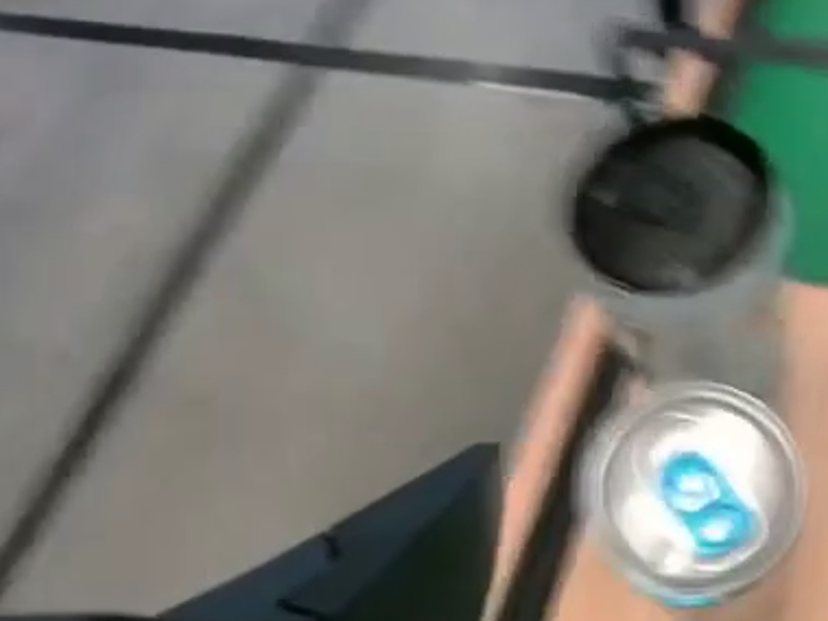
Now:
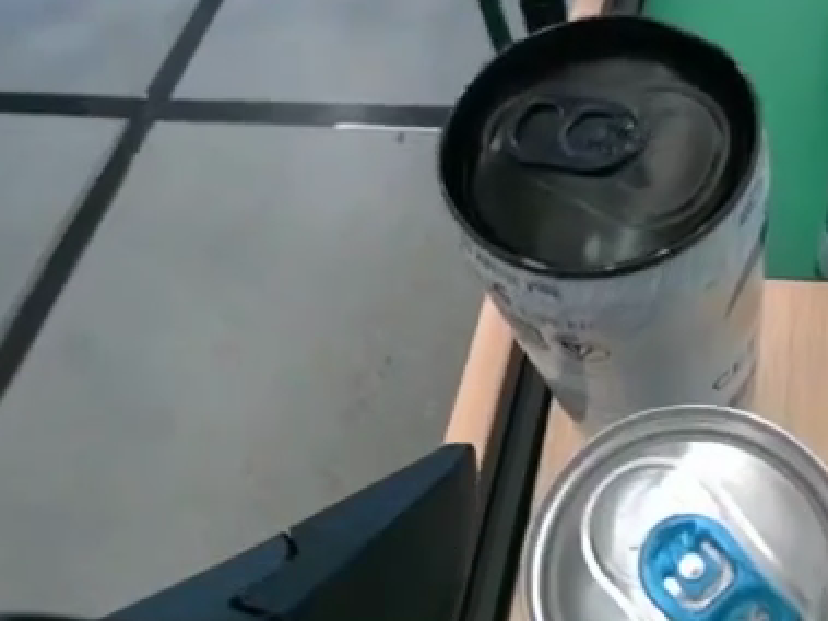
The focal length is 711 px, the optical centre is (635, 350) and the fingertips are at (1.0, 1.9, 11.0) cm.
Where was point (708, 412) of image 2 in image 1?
[723, 391]
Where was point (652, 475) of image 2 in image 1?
[680, 425]
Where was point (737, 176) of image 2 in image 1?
[752, 237]
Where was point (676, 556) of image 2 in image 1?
[684, 477]
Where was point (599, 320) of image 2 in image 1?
[657, 321]
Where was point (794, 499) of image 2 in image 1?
[766, 453]
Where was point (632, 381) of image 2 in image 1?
[680, 361]
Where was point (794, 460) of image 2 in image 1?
[774, 431]
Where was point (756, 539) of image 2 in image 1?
[736, 473]
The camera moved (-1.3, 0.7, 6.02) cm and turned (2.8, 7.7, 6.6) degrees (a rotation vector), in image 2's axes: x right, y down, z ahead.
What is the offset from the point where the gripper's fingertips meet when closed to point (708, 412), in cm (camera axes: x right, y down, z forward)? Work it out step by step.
Same point in image 1: (723, 391)
Lens distortion: small
With the camera's turn undone = (723, 391) rotated by (-2.8, -7.7, -6.6) degrees = (633, 421)
Disparity in x = 633 - 708 = -75 px
Pixels from centre = 633 - 635 = -2 px
Depth = (focal length · move right - pixels from centre · move ahead) / disparity = (711 · (-1.3) - (-2) · 6.02) / (-75) = (-924.3 - (-12.04)) / (-75) = -912.26 / (-75) = 12.2 cm
Right of the camera = (x - centre x) · depth / focal length = (708 - 635) · 12.2 / 711 = 1.3 cm
Down from the camera = (y - centre y) · depth / focal length = (412 - 350) · 12.2 / 711 = 1.1 cm
From the fingertips = (right, down, depth) - fingertips = (1.3, 1.1, 12.2) - (1.0, 1.9, 11.0) = (0.3, -0.8, 1.2) cm
Between the fingers? maybe
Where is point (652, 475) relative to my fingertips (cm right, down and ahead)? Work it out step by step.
Same point in image 1: (680, 425)
Lens distortion: small
With the camera's turn undone = (680, 425) rotated by (-2.8, -7.7, -6.6) degrees = (595, 460)
Disparity in x = 595 - 652 = -57 px
Pixels from centre = 595 - 635 = -40 px
Depth = (focal length · move right - pixels from centre · move ahead) / disparity = (711 · (-1.3) - (-40) · 6.02) / (-57) = (-924.3 - (-240.8)) / (-57) = -683.5 / (-57) = 12.0 cm
Right of the camera = (x - centre x) · depth / focal length = (652 - 635) · 12.0 / 711 = 0.3 cm
Down from the camera = (y - centre y) · depth / focal length = (475 - 350) · 12.0 / 711 = 2.1 cm
From the fingertips = (right, down, depth) - fingertips = (0.3, 2.1, 12.0) - (1.0, 1.9, 11.0) = (-0.7, 0.2, 1.0) cm
Between the fingers? maybe
